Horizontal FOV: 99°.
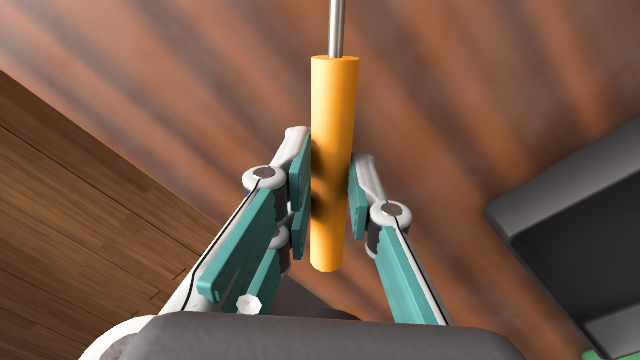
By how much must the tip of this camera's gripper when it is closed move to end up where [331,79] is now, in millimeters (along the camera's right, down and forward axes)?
(0, -41, -26)

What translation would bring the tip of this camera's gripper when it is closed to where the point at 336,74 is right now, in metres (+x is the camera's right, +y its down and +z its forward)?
(0.002, -0.043, -0.027)

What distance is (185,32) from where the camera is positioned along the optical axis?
151 millimetres

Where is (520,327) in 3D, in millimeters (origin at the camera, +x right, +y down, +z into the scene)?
(194, 143, 264)

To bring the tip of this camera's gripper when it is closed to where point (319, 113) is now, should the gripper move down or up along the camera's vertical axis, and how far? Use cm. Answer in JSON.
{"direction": "up", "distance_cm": 3.0}

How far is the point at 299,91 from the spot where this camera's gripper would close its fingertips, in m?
0.065

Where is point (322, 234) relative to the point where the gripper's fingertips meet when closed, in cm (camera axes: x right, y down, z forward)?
(-0.3, 2.8, 1.4)

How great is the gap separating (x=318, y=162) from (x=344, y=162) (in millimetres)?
12

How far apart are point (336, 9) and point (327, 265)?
12.7 centimetres

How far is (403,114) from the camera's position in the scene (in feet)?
0.549

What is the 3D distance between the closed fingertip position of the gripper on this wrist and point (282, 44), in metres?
0.083

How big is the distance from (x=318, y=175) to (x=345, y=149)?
0.060 ft

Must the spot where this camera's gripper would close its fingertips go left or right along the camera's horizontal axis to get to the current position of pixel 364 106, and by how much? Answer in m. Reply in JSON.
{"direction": "right", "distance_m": 0.022}

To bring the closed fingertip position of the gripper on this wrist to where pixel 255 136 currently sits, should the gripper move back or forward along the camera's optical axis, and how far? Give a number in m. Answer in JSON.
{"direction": "forward", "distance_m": 0.047}

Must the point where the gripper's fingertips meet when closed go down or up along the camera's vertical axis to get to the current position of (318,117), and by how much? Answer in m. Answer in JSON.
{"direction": "up", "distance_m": 0.028}

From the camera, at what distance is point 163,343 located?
0.020 metres

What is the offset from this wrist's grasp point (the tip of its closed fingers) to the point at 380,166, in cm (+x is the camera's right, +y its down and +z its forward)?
(3.7, -1.1, 5.3)

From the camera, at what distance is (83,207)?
1.225 m

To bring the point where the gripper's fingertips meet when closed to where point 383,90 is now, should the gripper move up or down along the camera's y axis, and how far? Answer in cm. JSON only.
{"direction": "up", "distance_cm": 5.4}

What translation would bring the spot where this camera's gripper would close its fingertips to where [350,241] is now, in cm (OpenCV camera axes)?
(2.0, 4.8, 8.7)
